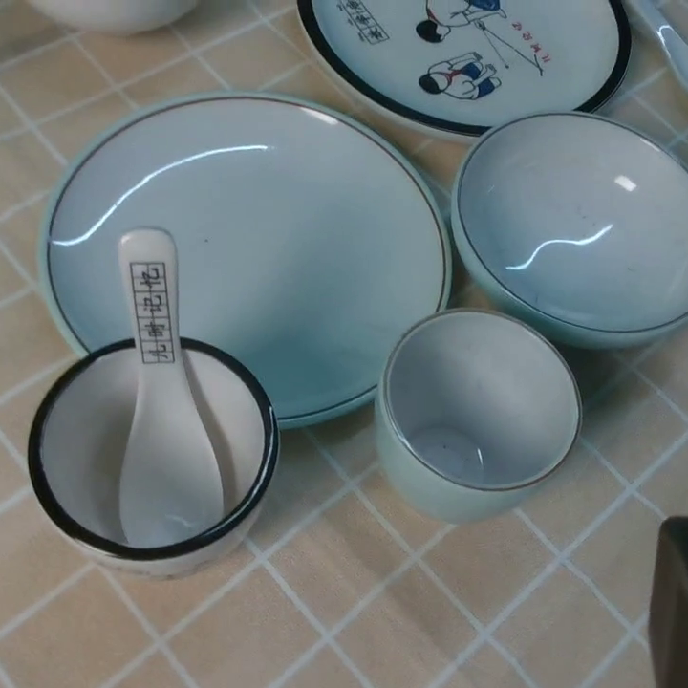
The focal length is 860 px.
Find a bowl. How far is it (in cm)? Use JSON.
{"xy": [478, 407], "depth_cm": 36.4}
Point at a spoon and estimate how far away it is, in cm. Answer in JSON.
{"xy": [172, 498], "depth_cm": 32.4}
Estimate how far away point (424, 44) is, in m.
0.49
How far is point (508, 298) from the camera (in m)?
0.37
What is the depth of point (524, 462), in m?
0.34
